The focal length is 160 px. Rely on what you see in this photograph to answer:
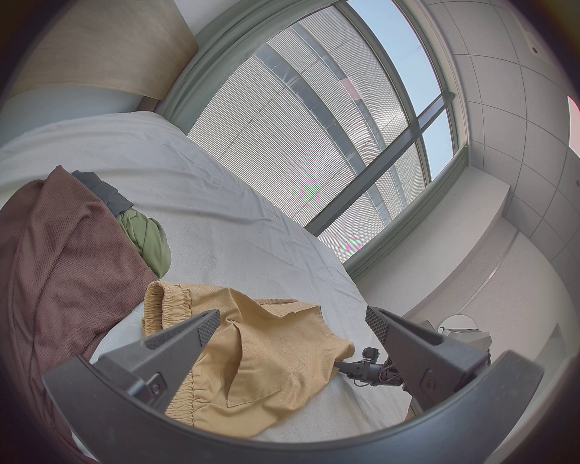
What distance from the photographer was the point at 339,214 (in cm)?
149.9

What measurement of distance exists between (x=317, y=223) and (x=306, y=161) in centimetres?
61.1

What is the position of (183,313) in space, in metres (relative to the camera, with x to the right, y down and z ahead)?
(-0.106, 0.082, 0.129)

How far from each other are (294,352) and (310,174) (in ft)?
4.130

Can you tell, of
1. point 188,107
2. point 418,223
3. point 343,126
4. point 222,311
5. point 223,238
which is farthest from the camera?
point 418,223

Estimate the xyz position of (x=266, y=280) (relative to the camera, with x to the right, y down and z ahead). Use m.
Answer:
(-0.065, 0.140, 0.441)

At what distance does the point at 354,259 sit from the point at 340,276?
2.690 ft

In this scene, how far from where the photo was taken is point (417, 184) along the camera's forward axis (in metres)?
1.664

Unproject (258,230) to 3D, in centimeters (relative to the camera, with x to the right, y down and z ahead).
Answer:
(-12.6, -0.6, 63.7)

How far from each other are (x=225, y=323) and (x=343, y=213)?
1.534 m

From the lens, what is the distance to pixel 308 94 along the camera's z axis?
90.1 centimetres

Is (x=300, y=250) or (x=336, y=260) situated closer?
(x=300, y=250)

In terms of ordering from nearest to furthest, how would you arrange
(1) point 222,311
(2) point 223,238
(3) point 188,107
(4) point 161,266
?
(1) point 222,311 < (4) point 161,266 < (2) point 223,238 < (3) point 188,107

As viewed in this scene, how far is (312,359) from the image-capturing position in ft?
0.963

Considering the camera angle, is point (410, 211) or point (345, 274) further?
point (410, 211)

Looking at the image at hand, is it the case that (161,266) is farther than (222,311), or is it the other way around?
(161,266)

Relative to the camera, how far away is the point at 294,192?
1.341 metres

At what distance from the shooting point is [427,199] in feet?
5.163

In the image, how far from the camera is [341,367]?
0.305 m

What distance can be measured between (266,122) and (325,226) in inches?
41.13

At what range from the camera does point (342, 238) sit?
171.6 centimetres

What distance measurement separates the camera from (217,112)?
81.6cm

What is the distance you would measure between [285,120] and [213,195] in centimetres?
82.6
